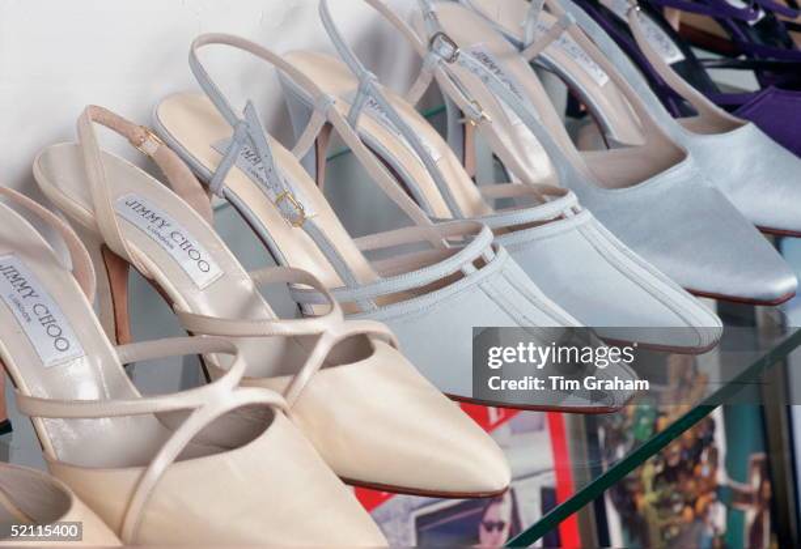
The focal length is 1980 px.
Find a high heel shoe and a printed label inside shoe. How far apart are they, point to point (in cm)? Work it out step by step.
High heel shoe: pixel (343, 266), depth ≈ 79.2 cm
Printed label inside shoe: pixel (170, 238), depth ≈ 77.8 cm
Difference across the image ≈ 6.8 cm
Depth difference = 79.2 - 77.8 = 1.4 cm
Total distance = sqrt(difference across the image^2 + depth difference^2) = sqrt(6.8^2 + 1.4^2) = 6.9 cm
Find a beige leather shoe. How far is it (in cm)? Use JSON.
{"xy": [274, 350], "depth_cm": 76.0}
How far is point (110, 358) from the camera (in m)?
0.738
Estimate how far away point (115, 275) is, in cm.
77.8
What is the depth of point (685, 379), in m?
0.792
